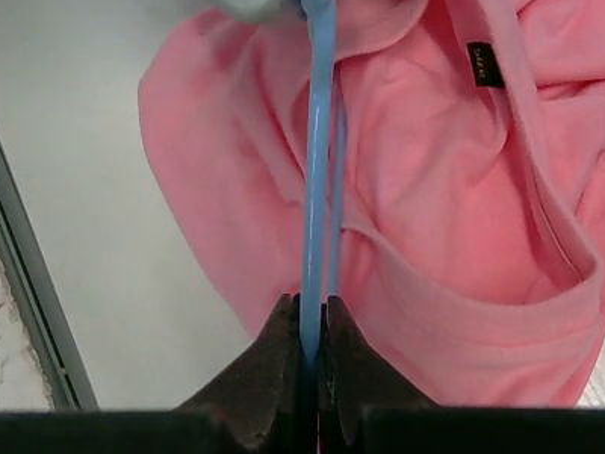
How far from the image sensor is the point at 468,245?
0.21 metres

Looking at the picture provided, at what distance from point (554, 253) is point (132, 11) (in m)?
0.26

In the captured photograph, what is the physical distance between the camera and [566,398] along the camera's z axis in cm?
20.9

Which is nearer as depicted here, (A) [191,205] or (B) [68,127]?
(A) [191,205]

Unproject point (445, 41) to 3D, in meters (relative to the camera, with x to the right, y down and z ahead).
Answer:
(0.054, -0.070, 0.224)

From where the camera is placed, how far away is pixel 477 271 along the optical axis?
0.21m

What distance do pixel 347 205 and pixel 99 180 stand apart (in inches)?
5.88

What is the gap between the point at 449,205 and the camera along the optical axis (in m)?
0.21

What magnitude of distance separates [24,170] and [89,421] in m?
0.32

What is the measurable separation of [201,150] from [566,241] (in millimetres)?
145

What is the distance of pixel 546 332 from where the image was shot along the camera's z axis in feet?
0.64

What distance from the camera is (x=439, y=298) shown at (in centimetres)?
19.6

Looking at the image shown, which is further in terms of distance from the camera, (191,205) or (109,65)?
(109,65)

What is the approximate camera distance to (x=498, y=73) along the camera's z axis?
20.9 centimetres

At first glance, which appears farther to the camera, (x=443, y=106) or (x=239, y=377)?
(x=443, y=106)

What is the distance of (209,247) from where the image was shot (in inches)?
9.99

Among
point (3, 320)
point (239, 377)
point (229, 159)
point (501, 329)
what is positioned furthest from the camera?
point (3, 320)

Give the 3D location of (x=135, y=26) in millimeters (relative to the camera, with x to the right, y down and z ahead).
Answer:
(-93, -112, 332)

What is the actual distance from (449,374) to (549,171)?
0.08 m

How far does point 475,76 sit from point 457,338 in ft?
0.30

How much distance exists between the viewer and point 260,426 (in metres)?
0.07

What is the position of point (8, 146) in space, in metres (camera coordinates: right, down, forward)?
(-0.163, -0.045, 0.331)

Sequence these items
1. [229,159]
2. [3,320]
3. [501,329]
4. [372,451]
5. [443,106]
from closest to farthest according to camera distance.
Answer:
[372,451], [501,329], [443,106], [229,159], [3,320]
